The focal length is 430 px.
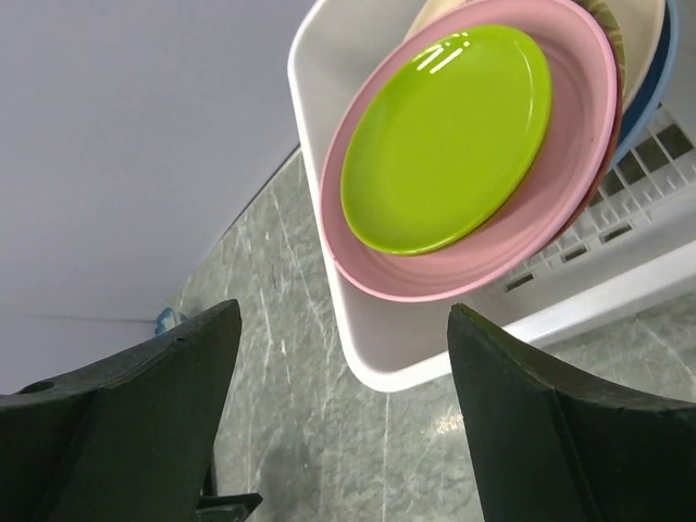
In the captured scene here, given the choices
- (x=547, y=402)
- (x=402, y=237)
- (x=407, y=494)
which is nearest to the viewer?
(x=547, y=402)

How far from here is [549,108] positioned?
8.19 inches

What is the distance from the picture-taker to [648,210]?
0.945 feet

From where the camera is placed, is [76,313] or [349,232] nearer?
[349,232]

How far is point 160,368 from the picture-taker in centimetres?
9.1

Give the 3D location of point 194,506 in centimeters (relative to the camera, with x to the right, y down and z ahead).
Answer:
(-4.3, 6.5, 11.1)

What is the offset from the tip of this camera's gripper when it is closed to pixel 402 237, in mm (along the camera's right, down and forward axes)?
(34, -32, 115)

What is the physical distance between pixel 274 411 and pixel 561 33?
1.863 ft

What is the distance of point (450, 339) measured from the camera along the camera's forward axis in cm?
14.3

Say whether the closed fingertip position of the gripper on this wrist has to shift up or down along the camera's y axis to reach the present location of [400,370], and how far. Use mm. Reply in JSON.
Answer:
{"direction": "down", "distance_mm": 44}

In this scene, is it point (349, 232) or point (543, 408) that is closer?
point (543, 408)

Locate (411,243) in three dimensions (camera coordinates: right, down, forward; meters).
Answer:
(0.033, -0.009, 0.255)

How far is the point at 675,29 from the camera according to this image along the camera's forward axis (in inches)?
8.98

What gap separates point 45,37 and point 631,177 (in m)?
0.599

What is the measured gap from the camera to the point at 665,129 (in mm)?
289

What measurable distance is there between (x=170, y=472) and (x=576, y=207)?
19.1 centimetres

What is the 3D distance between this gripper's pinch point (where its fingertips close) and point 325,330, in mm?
420

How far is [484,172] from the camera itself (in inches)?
9.28

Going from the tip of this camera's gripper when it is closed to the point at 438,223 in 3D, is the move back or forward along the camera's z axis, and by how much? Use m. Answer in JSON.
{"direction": "forward", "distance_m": 0.101}

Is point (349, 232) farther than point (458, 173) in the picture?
Yes

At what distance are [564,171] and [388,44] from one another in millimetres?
281

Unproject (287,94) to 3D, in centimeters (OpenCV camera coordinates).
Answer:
(-10.1, -24.1, 62.2)

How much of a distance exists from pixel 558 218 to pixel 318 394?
1.399 ft

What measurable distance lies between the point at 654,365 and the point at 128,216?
2.542 ft

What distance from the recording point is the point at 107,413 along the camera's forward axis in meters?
0.072

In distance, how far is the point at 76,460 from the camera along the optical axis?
0.212 ft

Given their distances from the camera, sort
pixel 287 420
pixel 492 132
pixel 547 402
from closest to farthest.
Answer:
pixel 547 402 < pixel 492 132 < pixel 287 420
